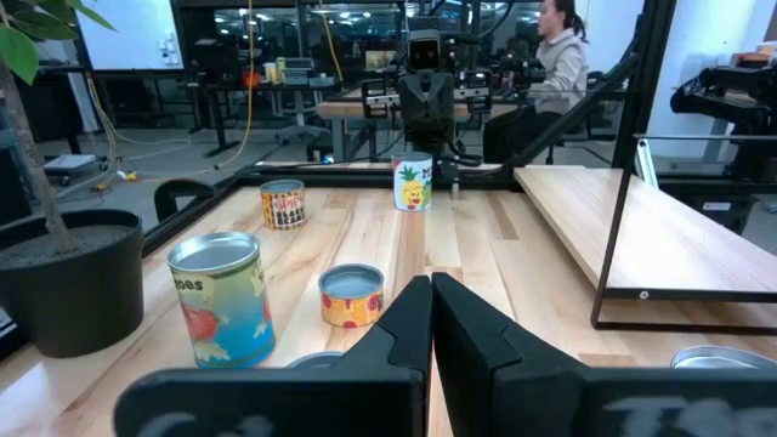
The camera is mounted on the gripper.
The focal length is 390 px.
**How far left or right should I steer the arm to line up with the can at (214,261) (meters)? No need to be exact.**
It's 0.15 meters to the left.

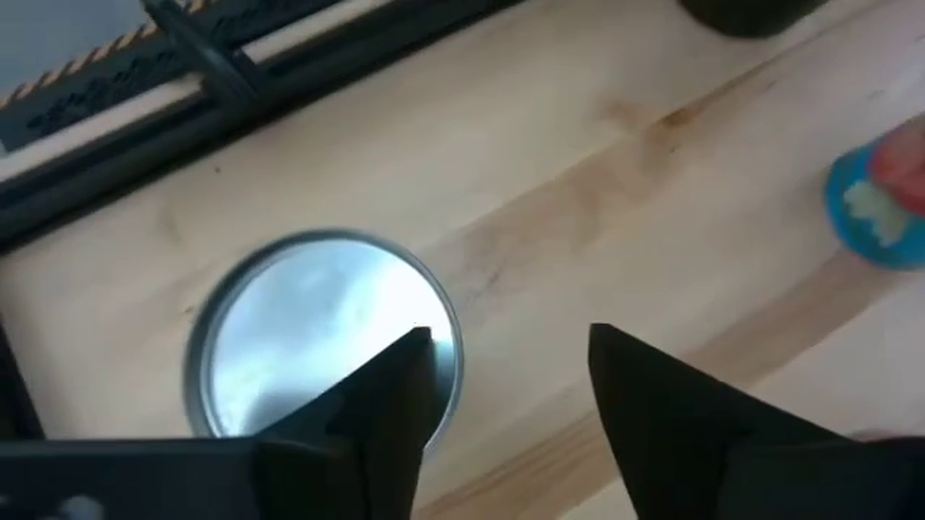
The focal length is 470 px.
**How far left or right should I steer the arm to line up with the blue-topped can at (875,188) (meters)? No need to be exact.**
It's 0.18 meters to the right.

